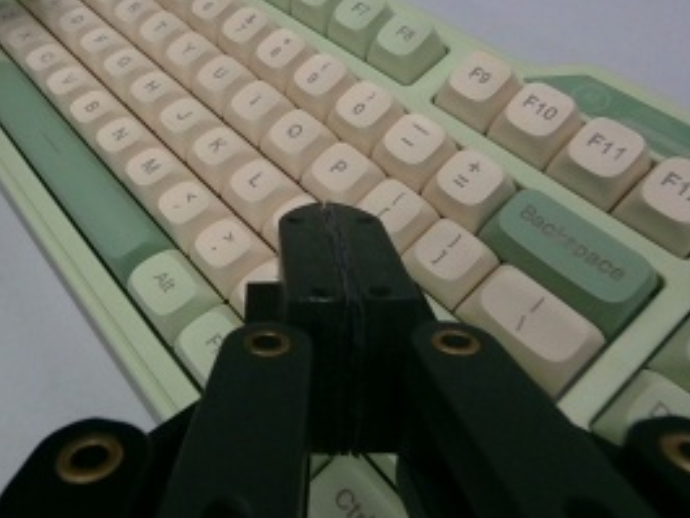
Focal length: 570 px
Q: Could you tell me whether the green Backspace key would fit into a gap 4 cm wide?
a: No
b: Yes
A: b
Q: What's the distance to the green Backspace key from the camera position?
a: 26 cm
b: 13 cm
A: b
